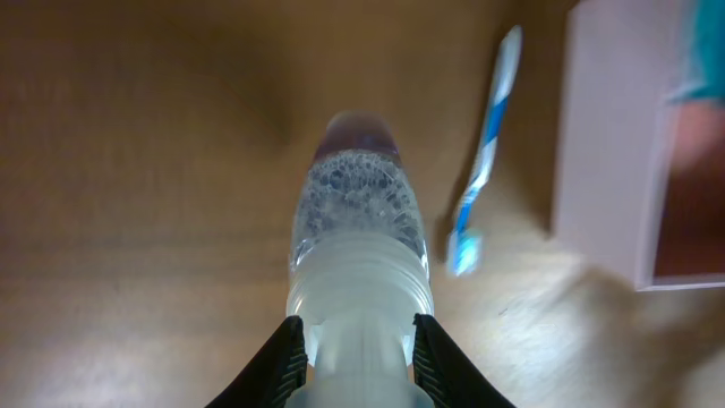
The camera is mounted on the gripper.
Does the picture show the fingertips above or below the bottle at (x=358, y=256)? below
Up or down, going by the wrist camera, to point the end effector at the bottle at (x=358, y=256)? up
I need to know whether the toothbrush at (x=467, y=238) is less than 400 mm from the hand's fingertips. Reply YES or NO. YES
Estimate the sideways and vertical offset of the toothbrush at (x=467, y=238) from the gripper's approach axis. right by 83 mm, then down by 82 mm
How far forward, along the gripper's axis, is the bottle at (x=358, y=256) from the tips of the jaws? approx. 12 mm
